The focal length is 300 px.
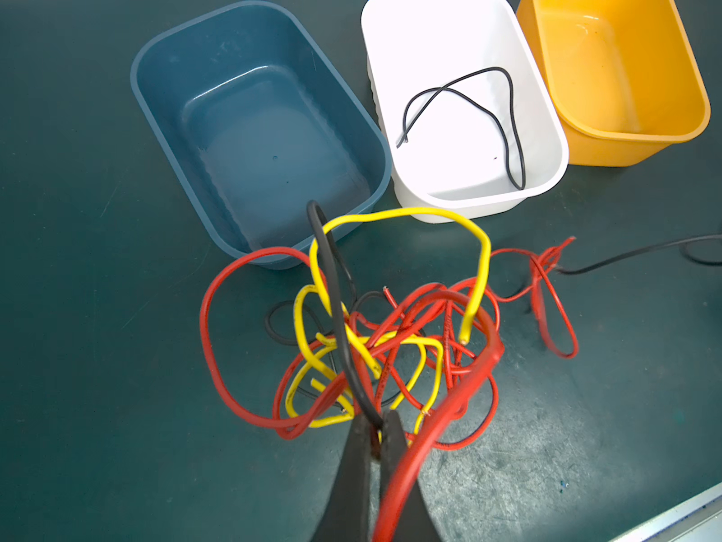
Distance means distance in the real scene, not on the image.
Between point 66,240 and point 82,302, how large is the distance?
63mm

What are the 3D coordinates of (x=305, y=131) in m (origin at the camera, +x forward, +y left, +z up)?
(0.335, 0.061, 0.145)

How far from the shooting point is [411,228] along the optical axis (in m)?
0.316

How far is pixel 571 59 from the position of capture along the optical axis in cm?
37.5

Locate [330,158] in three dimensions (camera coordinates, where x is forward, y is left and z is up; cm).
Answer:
(32.7, 3.3, 11.5)

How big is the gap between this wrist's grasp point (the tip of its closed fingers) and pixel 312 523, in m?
0.215

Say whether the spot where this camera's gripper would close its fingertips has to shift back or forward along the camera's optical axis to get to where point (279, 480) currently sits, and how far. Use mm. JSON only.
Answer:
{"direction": "forward", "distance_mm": 163}

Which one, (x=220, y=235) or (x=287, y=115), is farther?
(x=287, y=115)

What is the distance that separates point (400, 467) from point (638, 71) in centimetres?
50.9

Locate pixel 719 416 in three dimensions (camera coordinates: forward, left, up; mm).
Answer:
(278, -335, -127)

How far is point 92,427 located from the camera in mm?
264

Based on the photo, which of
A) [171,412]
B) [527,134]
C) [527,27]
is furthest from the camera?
[527,27]

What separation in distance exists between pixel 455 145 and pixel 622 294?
22.6 cm

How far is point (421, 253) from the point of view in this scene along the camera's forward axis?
31.0cm

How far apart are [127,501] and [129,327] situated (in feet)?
0.427

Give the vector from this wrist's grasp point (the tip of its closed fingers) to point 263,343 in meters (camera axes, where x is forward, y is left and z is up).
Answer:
(0.188, 0.091, -0.014)

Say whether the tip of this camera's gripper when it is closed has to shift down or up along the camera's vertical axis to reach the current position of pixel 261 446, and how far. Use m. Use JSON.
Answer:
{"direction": "down", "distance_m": 0.091}

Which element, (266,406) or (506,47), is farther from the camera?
(506,47)

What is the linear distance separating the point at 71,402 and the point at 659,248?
58.5 cm

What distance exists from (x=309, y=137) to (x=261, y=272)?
14.8 cm

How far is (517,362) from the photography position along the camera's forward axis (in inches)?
11.26

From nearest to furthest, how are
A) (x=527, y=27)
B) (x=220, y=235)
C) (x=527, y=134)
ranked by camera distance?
(x=220, y=235) → (x=527, y=134) → (x=527, y=27)

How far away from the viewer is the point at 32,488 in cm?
25.3

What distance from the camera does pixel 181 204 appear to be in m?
0.314

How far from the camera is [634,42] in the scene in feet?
1.168

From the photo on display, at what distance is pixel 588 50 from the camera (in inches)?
14.97
